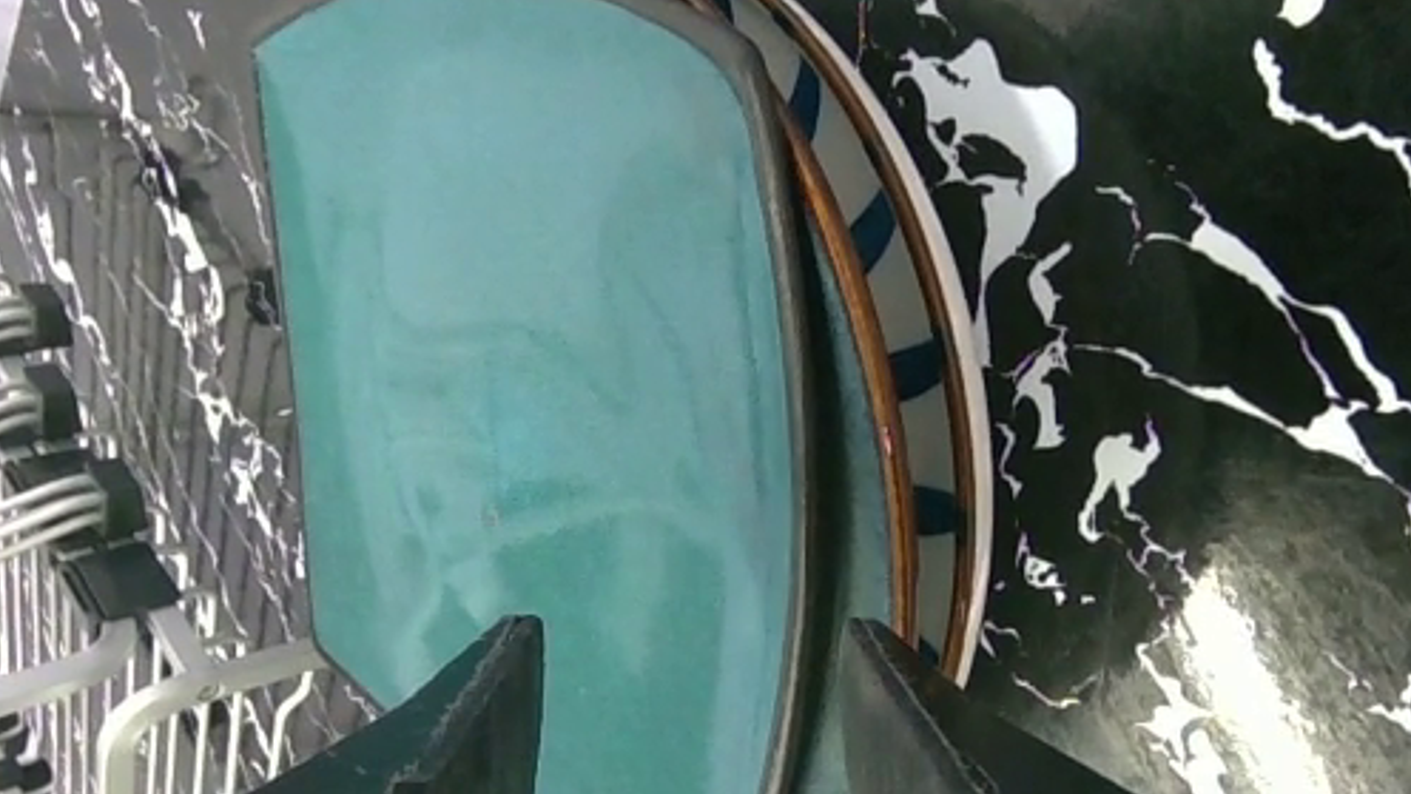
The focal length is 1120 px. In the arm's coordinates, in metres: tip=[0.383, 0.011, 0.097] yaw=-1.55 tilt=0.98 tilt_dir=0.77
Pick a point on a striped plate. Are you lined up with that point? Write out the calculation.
Striped plate: at (914, 365)
Spot straight below the gripper: (806, 598)
Error right in the picture: about 0.009 m
Error up in the picture: about 0.034 m
Picture right, in the arm's axes = (cos(yaw), sin(yaw)) = (cos(-1.55), sin(-1.55)) = (0.021, -1.000)
Picture up, in the arm's axes = (-sin(yaw), cos(yaw)) = (1.000, 0.021)
Move = error right * picture right + error up * picture up = 0.009 * (0.021, -1.000) + 0.034 * (1.000, 0.021) = (0.034, -0.008) m
New position = tip + move = (0.383, 0.011) + (0.034, -0.008) = (0.417, 0.003) m
Length of the move = sqrt(0.034^2 + (-0.008)^2) = 0.035 m
Lined up (within 0.02 m)? 0.035 >= 0.02, so no
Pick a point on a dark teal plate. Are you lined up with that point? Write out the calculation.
Dark teal plate: at (519, 342)
Spot straight below the gripper: (806, 598)
Error right in the picture: about -0.070 m
Error up in the picture: about 0.033 m
Picture right, in the arm's axes = (cos(yaw), sin(yaw)) = (cos(-1.55), sin(-1.55)) = (0.021, -1.000)
Picture up, in the arm's axes = (-sin(yaw), cos(yaw)) = (1.000, 0.021)
Move = error right * picture right + error up * picture up = -0.070 * (0.021, -1.000) + 0.033 * (1.000, 0.021) = (0.032, 0.071) m
New position = tip + move = (0.383, 0.011) + (0.032, 0.071) = (0.415, 0.082) m
Length of the move = sqrt(0.032^2 + 0.071^2) = 0.078 m
Lined up (within 0.02 m)? 0.078 >= 0.02, so no
